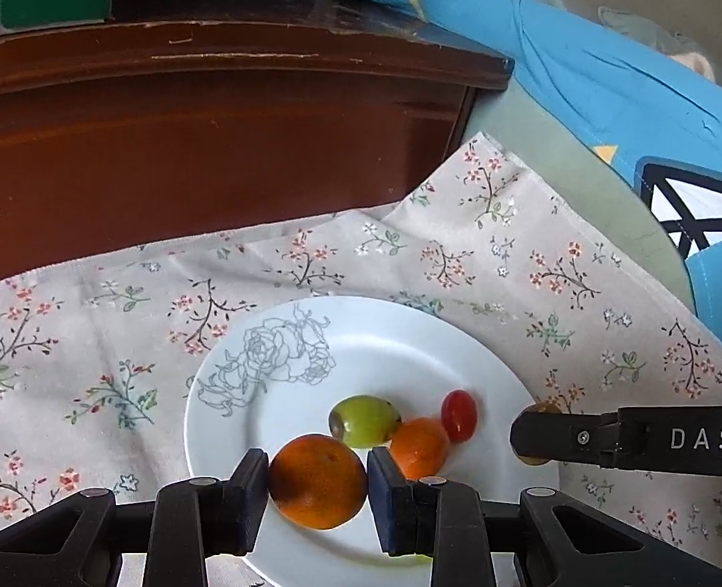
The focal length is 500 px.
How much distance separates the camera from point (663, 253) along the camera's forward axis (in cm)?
30.0

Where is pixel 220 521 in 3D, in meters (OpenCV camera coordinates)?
(-0.030, 0.050, 0.098)

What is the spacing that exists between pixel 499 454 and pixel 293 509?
0.167 metres

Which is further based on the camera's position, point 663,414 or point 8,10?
point 8,10

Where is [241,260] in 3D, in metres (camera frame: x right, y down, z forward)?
(-0.084, -0.024, 0.345)

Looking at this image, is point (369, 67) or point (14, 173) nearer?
point (14, 173)

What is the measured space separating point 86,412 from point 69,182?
0.136 metres

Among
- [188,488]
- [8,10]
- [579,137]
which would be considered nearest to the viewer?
[188,488]

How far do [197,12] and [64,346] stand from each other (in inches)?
8.35

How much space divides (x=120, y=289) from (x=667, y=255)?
36.1cm

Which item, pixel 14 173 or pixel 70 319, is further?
pixel 70 319

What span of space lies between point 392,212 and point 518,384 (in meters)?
0.191

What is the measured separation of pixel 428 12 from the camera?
436 millimetres

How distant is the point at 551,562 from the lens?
6.7 centimetres

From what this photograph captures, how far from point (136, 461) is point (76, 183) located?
168 mm

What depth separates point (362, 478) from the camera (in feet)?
0.466

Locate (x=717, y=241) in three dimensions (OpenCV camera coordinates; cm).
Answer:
(23.4, -4.0, 26.4)

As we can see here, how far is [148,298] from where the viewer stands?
0.935 feet

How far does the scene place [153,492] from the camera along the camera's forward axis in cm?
20.3

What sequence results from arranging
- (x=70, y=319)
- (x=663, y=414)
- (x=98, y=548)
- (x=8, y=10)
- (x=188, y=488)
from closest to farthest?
(x=98, y=548)
(x=188, y=488)
(x=663, y=414)
(x=8, y=10)
(x=70, y=319)

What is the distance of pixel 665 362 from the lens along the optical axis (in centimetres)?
30.5

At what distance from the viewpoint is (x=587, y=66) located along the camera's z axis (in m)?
0.318

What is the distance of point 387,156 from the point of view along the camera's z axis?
390 mm
